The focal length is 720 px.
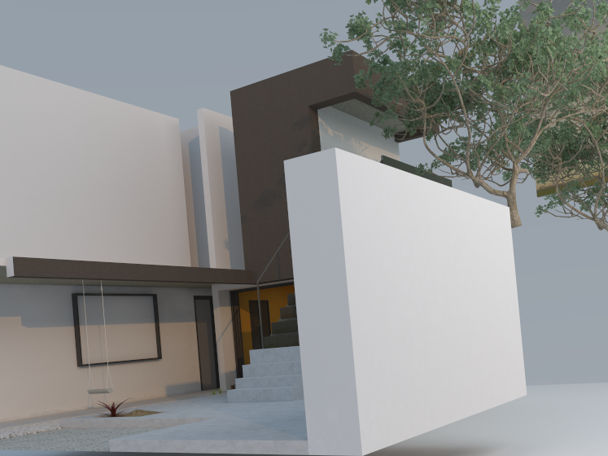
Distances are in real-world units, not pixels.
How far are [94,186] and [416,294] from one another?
8639 millimetres

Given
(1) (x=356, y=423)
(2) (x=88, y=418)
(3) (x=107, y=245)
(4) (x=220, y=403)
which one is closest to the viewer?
(1) (x=356, y=423)

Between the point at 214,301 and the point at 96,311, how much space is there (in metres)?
2.56

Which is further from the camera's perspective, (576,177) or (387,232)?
(576,177)

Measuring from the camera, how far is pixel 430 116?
1124cm

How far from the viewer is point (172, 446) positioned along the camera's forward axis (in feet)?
20.8

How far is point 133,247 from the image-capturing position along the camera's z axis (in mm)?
13993

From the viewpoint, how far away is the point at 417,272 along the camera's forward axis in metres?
6.54

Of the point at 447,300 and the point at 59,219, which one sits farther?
the point at 59,219

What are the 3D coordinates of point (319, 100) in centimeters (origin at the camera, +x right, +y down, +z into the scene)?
(28, -224, 1321)

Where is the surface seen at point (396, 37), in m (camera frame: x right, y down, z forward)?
(1.31, -2.67, 10.57)

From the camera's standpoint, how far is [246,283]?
13.6 m

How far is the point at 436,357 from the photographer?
6.64 m

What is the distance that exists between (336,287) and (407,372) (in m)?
1.17

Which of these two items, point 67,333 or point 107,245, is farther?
point 107,245

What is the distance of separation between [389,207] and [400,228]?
25 centimetres

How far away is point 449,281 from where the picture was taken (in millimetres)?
7158

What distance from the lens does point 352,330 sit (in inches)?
214

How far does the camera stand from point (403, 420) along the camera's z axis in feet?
19.3

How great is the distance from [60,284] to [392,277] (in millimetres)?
7963

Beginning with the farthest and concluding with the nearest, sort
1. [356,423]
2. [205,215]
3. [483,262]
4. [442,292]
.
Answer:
[205,215], [483,262], [442,292], [356,423]

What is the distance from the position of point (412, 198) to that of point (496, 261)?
88.1 inches

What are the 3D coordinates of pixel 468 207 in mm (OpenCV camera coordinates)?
(1786, -220, 7883)
